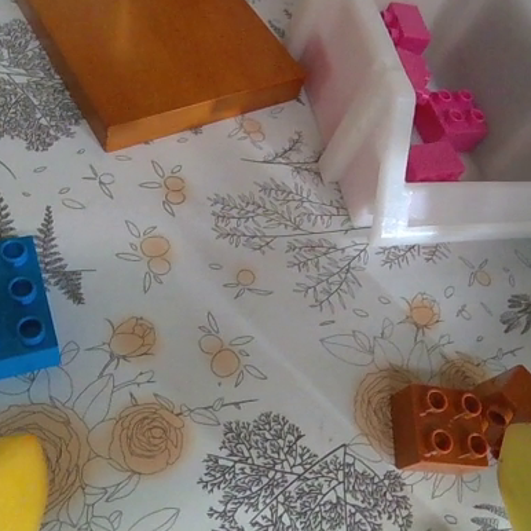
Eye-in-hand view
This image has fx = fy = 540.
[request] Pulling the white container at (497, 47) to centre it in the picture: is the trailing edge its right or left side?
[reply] Right
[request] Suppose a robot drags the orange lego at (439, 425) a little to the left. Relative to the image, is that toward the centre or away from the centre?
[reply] Toward the centre
